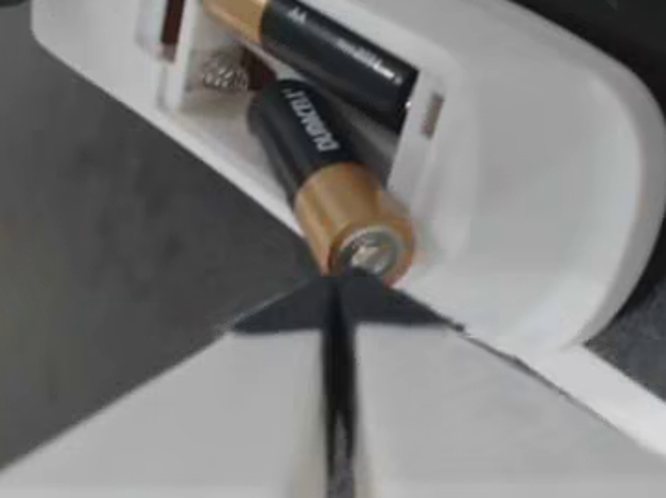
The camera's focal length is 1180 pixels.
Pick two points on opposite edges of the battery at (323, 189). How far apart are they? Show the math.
Real size ≈ 1.2 cm
Edges: (294, 209), (360, 165)
Size in pixels = sqrt((360 - 294)^2 + (209 - 165)^2) = 79 px
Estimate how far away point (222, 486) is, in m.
0.069
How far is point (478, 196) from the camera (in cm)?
16.4
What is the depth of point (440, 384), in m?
0.087
